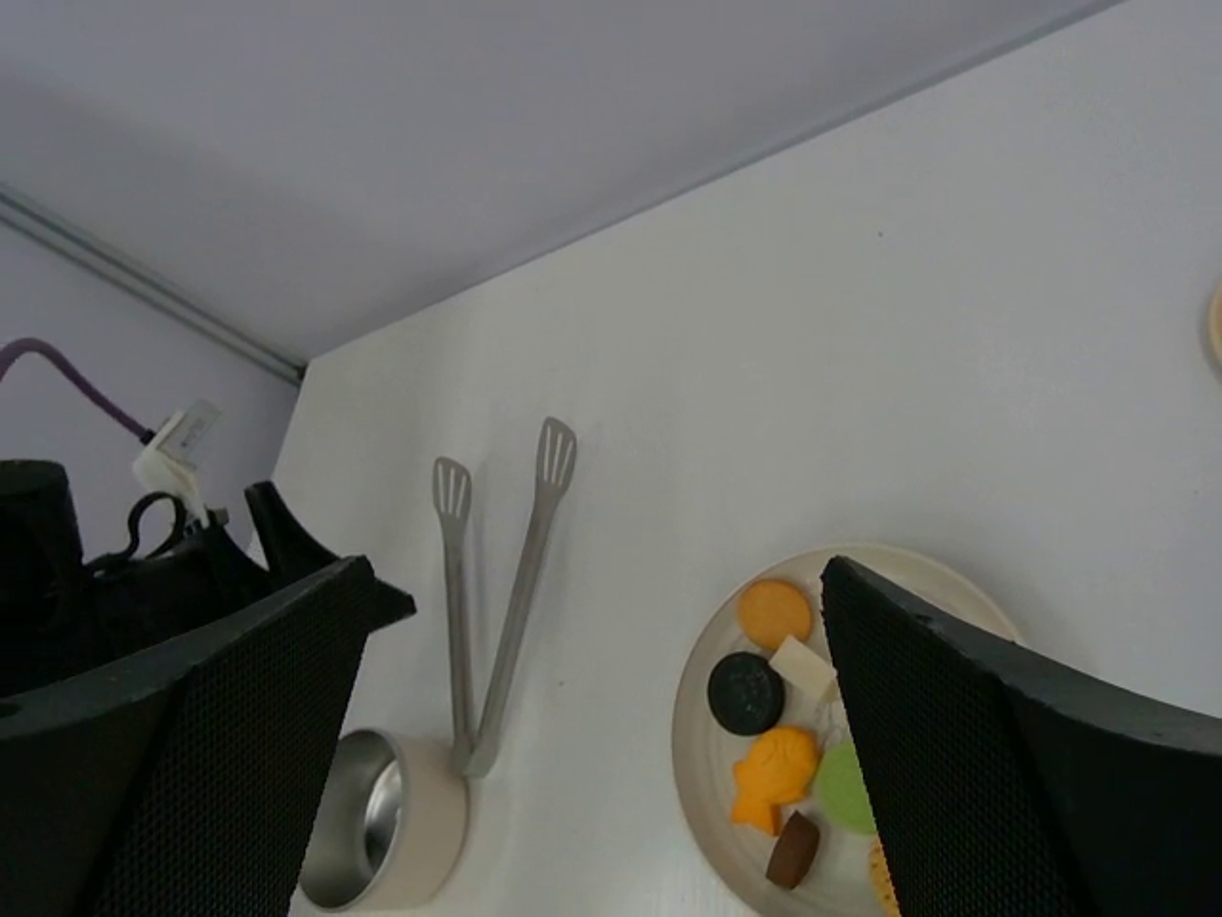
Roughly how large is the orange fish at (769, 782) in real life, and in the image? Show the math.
True size ≈ 5.5 cm
Opposite edges: (752, 823), (792, 728)
Size in pixels = sqrt((792 - 752)^2 + (823 - 728)^2) = 103 px
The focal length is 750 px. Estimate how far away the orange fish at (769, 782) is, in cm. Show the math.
Depth = focal length * true size / size in pixels = 750 * 5.5 / 103 = 40.0 cm
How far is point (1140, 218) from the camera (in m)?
0.419
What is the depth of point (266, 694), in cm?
10.2
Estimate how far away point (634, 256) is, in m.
0.684
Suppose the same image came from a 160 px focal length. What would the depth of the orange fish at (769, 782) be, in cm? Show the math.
Depth = focal length * true size / size in pixels = 160 * 5.5 / 103 = 8.5 cm
